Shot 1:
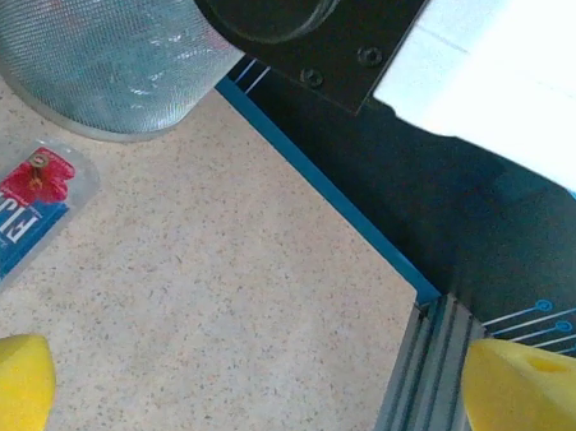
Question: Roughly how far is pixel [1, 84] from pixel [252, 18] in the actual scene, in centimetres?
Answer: 38.3 centimeters.

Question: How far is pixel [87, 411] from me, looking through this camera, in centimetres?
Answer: 34.8 centimeters.

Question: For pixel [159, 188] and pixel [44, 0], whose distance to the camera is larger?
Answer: Pixel [159, 188].

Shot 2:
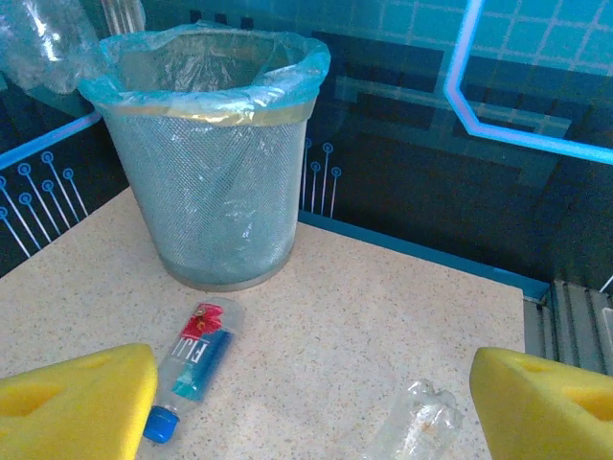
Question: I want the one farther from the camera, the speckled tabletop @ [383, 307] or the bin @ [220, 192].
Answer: The speckled tabletop.

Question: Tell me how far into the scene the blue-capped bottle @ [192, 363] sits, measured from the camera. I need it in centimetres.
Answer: 38.9 centimeters.

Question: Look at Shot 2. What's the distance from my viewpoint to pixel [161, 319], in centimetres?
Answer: 49.0 centimeters.

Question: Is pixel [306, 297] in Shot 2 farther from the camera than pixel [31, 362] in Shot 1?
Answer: Yes.

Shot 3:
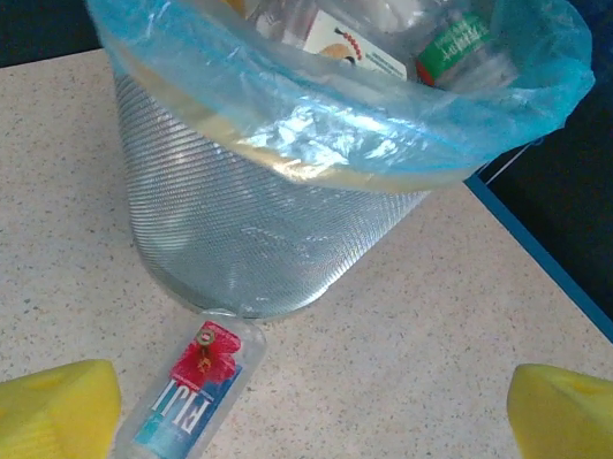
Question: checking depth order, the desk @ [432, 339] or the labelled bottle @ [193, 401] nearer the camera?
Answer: The labelled bottle.

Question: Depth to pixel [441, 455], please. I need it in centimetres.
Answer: 40.0 centimeters.

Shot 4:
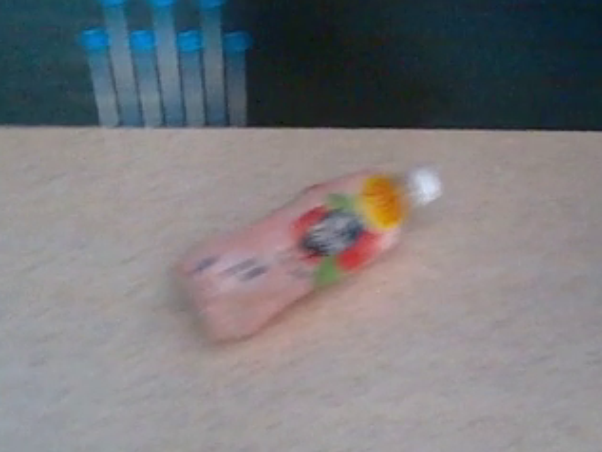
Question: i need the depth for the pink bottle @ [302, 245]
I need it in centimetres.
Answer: 50.6 centimeters.

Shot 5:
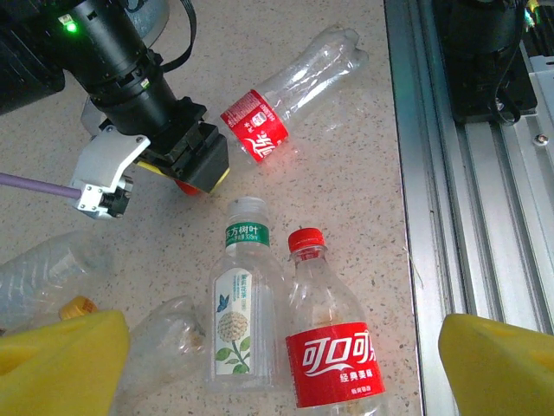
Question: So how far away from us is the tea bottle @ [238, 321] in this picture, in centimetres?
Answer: 24.8 centimeters.

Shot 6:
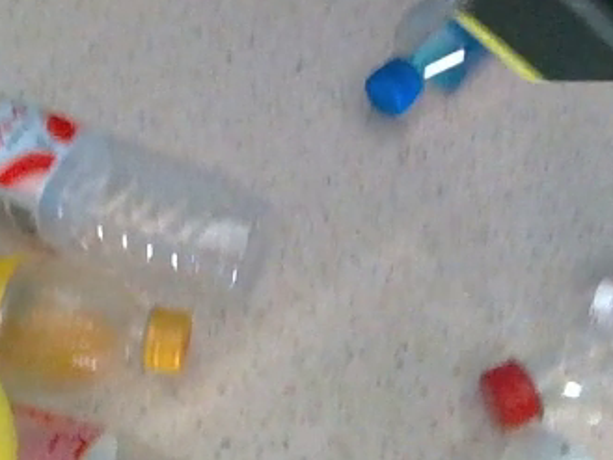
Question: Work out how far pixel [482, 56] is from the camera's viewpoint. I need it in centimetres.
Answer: 46.0 centimeters.

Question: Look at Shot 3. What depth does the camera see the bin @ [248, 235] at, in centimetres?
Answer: 26.2 centimeters.

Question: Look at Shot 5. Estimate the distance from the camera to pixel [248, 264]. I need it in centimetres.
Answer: 26.8 centimeters.

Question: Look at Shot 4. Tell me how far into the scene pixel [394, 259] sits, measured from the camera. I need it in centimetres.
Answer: 56.9 centimeters.

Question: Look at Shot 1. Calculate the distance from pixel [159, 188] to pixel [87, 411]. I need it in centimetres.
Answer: 20.2 centimeters.

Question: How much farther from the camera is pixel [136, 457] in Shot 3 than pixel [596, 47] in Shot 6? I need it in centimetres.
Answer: 13.3 centimeters.

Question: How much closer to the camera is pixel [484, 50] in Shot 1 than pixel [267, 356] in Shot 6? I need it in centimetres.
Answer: 26.9 centimeters.

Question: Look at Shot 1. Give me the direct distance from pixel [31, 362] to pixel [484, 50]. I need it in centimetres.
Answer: 11.8 centimeters.

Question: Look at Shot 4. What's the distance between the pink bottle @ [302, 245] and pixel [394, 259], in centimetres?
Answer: 9.5 centimeters.

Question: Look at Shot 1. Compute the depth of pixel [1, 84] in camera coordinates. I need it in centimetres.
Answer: 40.6 centimeters.

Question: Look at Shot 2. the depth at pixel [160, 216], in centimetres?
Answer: 45.4 centimeters.

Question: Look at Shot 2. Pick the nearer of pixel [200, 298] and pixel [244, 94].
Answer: Pixel [244, 94].

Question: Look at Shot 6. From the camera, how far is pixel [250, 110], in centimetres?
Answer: 46.2 centimeters.

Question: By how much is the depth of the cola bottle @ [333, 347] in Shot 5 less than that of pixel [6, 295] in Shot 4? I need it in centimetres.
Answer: 31.4 centimeters.

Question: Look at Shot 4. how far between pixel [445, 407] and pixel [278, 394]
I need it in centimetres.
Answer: 11.0 centimeters.

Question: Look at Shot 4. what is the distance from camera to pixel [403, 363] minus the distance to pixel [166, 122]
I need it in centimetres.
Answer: -16.9 centimeters.

